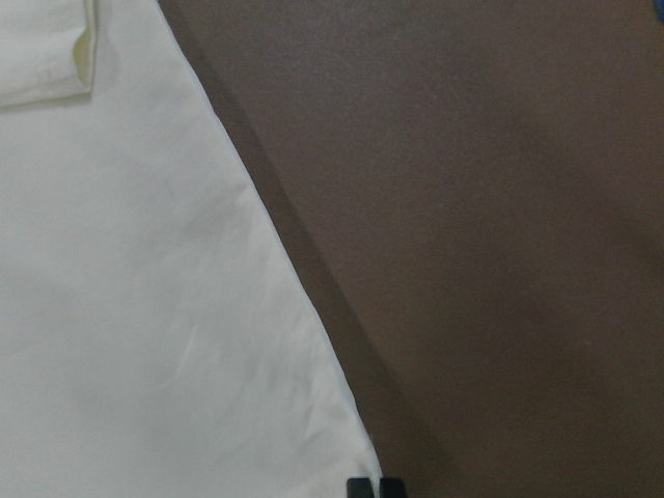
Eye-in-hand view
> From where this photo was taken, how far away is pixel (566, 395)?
Estimated at 6.2 inches.
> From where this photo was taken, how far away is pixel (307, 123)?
Estimated at 7.4 inches.
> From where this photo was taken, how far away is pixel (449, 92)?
Estimated at 7.1 inches.
